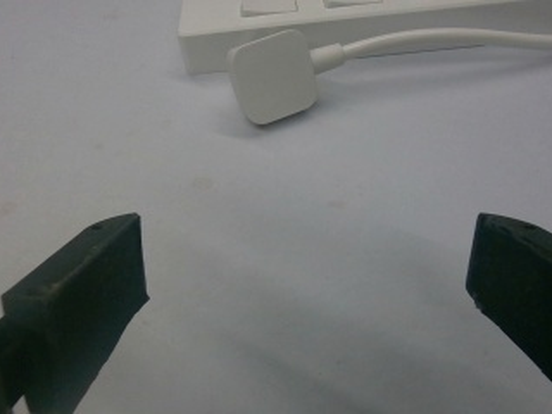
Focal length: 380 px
**Question:** Need the camera-distance difference: the point at (489, 62) minus the point at (207, 173). Reply in plain English.
**Answer:** Approximately 30 millimetres.

**Question:** Quick one: depth of the plug at pixel (273, 78)? Reply in plain English.
**Answer:** The depth is 169 millimetres.

**Question:** Distance from the plug at pixel (273, 78) to the point at (171, 304)? Reply in plain English.
**Answer:** About 106 millimetres apart.

**Question:** closer one? the point at (171, 304) / the point at (150, 197)
Reply in plain English.
**Answer:** It looks like the point at (171, 304) is nearer.

**Question:** I'd like the distance from the camera to the point at (356, 157). Reply in plain English.
**Answer:** Maybe 169 millimetres.

**Question:** How far into the scene is the point at (211, 375), counting from the camera? Reply in plain English.
**Answer:** Estimated at 122 millimetres.

**Question:** What's the camera's distance to the point at (475, 328)? Reply in plain English.
**Answer:** 124 millimetres.

